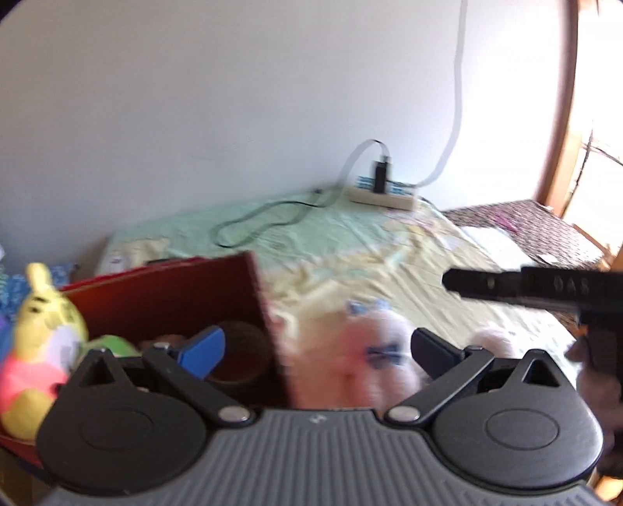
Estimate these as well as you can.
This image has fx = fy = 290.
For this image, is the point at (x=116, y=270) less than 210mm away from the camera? nope
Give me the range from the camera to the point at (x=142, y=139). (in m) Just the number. 0.487
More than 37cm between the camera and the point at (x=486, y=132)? yep
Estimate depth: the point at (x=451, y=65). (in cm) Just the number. 62.0
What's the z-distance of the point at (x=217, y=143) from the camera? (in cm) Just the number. 56.1
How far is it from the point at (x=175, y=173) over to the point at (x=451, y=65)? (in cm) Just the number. 77.4
